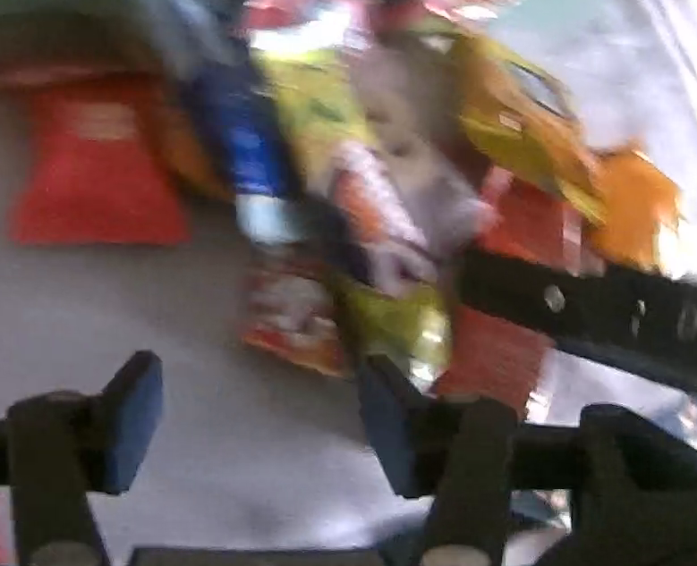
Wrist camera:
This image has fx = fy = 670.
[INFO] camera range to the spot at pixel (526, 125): 23 centimeters
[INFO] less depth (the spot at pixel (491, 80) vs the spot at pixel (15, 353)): the spot at pixel (15, 353)
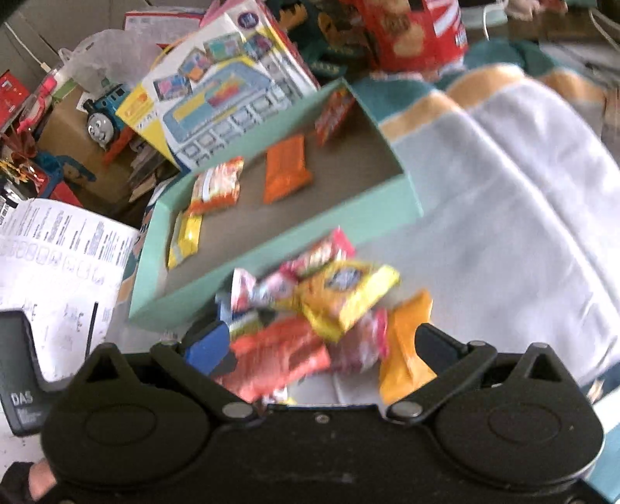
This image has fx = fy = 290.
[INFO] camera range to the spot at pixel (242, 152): 42 centimeters
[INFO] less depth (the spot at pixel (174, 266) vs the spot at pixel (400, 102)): the spot at pixel (400, 102)
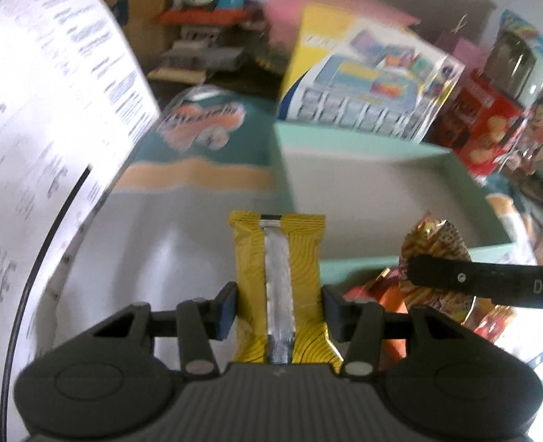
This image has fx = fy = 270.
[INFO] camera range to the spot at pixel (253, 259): 14 centimeters
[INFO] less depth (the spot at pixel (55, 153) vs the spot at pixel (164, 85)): the spot at pixel (55, 153)
